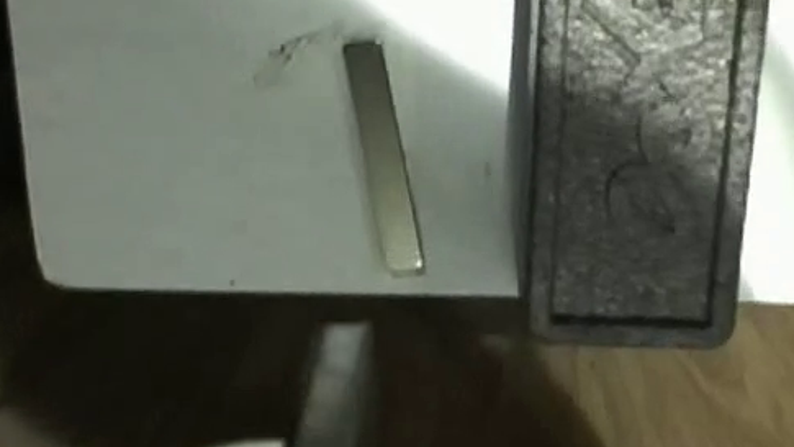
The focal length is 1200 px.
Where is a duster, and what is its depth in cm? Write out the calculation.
Location: (652, 59)
Opposite edges: (516, 53), (761, 72)
Size in the image = sqrt((761 - 516)**2 + (72 - 53)**2) = 246 px
Real size ~ 5.6 cm
Distance from the camera = focal length * real size / size in the image = 1200 * 5.6 / 246 = 27.3 cm
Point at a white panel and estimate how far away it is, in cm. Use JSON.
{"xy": [182, 143], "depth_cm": 30.7}
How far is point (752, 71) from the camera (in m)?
0.270
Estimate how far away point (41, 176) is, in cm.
31.2
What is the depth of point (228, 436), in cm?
66.1
